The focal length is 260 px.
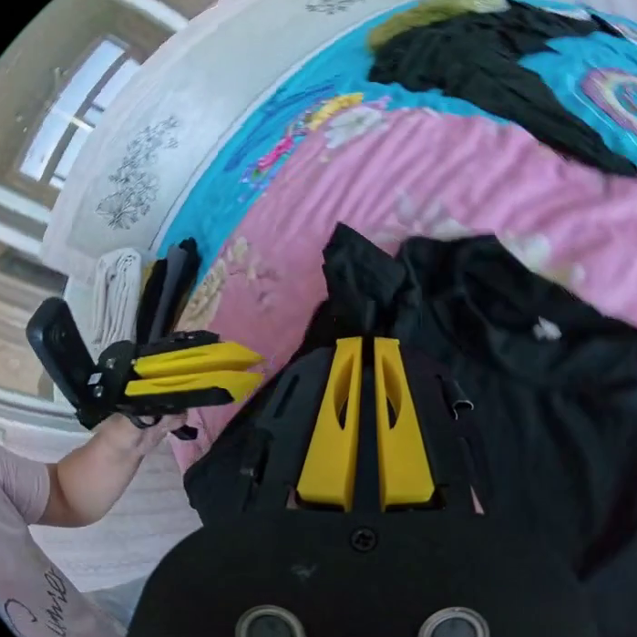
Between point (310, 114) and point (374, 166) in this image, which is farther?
point (310, 114)

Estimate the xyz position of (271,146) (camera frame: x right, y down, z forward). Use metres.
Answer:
(-0.147, -0.474, 0.630)

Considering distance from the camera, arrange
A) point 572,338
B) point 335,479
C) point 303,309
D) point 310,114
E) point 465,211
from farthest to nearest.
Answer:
1. point 310,114
2. point 303,309
3. point 465,211
4. point 572,338
5. point 335,479

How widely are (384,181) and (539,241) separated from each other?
0.21 meters

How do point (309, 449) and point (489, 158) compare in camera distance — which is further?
point (489, 158)

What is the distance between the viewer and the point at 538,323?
153 mm

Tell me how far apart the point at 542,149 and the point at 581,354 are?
0.798 feet

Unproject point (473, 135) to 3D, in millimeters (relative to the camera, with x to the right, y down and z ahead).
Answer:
(188, -247, 248)

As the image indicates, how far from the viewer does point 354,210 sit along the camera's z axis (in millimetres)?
319

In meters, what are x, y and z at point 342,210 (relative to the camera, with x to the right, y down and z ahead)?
(0.029, -0.147, 0.334)

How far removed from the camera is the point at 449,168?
25.3 cm

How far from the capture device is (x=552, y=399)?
0.14 metres

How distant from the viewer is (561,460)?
0.377 ft

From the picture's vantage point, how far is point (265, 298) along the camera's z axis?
0.39 m

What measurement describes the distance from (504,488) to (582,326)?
0.475ft

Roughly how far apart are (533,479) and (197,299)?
657 mm

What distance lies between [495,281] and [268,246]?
352 millimetres

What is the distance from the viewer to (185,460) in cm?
44.6

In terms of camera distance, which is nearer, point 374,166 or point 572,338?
point 572,338

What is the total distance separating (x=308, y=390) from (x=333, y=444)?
0.02m

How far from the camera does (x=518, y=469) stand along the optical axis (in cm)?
13.5

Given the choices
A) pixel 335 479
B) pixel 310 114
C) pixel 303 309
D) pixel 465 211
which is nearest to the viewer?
pixel 335 479

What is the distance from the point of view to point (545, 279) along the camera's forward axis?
0.15 metres
